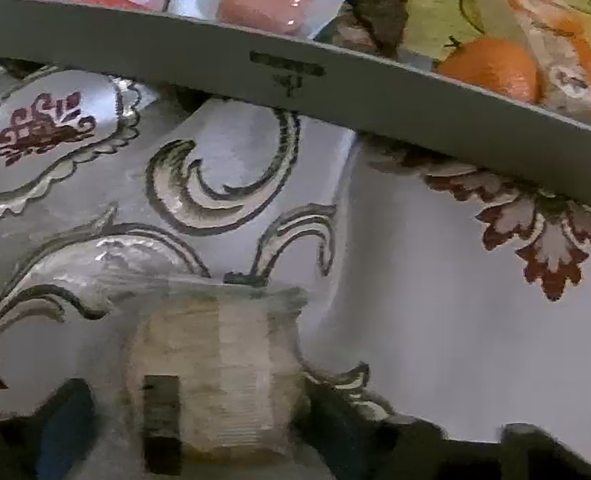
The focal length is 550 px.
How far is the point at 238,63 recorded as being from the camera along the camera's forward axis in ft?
0.579

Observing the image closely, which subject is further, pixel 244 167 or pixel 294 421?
pixel 244 167

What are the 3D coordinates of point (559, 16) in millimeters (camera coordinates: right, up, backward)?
(110, 89, -193)

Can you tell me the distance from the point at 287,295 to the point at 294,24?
10.1 cm

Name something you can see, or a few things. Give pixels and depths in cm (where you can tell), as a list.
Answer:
- grey tray (284, 70): 17.4 cm
- clear-wrapped round cake (216, 367)

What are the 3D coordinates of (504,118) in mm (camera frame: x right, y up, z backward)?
(67, 38, -164)

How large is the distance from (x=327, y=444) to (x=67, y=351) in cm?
8.3

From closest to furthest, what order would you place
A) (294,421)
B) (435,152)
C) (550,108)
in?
(294,421), (550,108), (435,152)

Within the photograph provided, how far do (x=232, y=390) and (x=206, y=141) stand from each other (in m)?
0.084

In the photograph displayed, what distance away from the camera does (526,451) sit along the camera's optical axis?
0.081m

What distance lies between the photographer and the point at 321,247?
18.1 cm

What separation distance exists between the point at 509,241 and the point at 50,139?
0.164 metres

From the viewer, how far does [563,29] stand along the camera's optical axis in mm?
187

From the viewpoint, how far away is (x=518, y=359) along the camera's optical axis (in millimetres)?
168

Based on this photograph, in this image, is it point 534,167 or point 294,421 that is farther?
point 534,167

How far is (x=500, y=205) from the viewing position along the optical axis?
0.605ft

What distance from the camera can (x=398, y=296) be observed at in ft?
0.583

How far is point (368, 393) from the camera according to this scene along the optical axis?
0.167 metres
